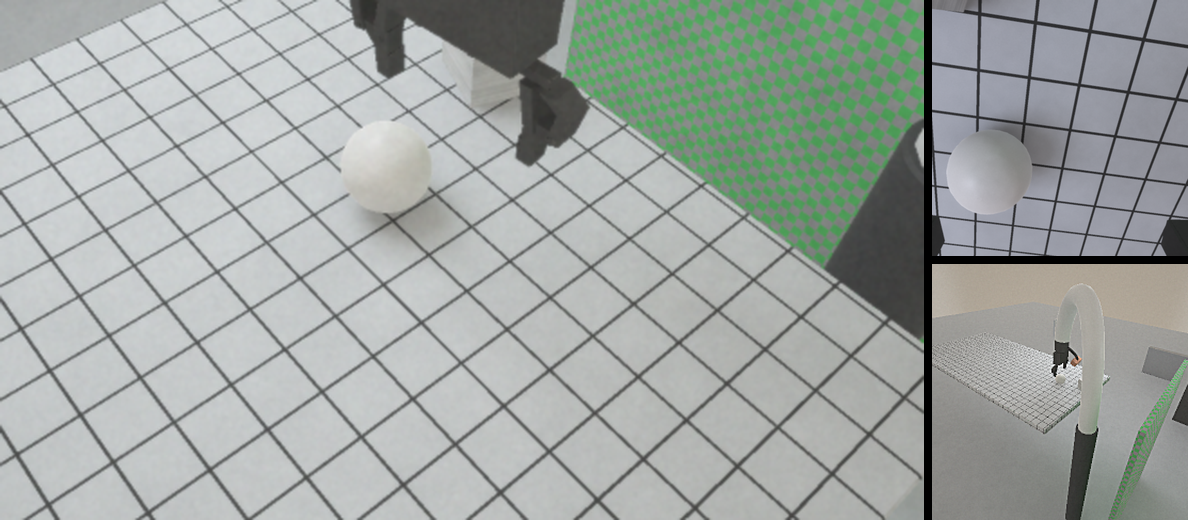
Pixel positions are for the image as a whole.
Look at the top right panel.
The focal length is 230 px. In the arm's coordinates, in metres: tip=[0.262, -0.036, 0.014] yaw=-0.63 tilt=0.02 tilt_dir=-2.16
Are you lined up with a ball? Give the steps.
Ball: pixel (989, 172)
Where the gripper would land: (1052, 133)
Offset right in the image ≈ -0.036 m
Offset up in the image ≈ 0.001 m
Image right, in the arm's axes = (cos(yaw), sin(yaw)) = (cos(-0.63), sin(-0.63)) = (0.808, -0.589)
Image up, in the arm's axes = (-sin(yaw), cos(yaw)) = (0.589, 0.808)
Move = offset right × image right + offset up × image up = -0.036 × (0.808, -0.589) + 0.001 × (0.589, 0.808) = (-0.028, 0.022) m
Target = tip + move = (0.262, -0.036) + (-0.028, 0.022) = (0.234, -0.014) m
Distance to move = √((-0.028)² + 0.022²) = 0.036 m
Lined up (within 0.02 m)? 0.036 ≥ 0.02, so no
